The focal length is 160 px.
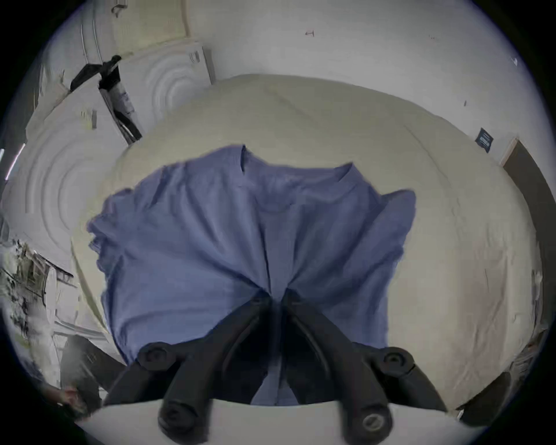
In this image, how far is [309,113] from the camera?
31.8 cm

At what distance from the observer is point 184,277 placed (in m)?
0.158

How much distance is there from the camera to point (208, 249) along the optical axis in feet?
0.562

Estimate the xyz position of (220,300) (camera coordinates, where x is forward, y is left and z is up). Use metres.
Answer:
(0.148, 0.059, -0.079)

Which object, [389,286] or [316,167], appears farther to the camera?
[316,167]

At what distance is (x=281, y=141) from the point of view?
259 millimetres

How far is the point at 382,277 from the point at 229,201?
0.197 metres

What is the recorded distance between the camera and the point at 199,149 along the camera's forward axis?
0.273 m

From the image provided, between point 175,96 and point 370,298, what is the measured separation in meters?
1.000

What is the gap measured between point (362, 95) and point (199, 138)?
0.584 m

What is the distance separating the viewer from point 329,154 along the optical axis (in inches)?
9.31

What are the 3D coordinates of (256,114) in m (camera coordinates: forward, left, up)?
(0.329, 0.051, 0.255)

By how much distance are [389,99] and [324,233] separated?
2.413ft

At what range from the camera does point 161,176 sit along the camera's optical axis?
23.8 cm

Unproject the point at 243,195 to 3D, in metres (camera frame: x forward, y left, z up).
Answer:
(0.201, 0.043, 0.034)

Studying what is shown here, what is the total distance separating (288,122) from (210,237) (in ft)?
0.882

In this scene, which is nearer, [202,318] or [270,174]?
[202,318]

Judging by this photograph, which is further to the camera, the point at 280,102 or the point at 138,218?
the point at 280,102

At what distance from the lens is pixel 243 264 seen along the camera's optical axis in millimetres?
161

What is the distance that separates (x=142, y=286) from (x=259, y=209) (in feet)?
0.604

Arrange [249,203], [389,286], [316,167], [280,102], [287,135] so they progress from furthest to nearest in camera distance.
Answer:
1. [280,102]
2. [287,135]
3. [316,167]
4. [249,203]
5. [389,286]

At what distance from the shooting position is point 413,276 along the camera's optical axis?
13.9 cm

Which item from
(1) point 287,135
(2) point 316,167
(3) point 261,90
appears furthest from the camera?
(3) point 261,90
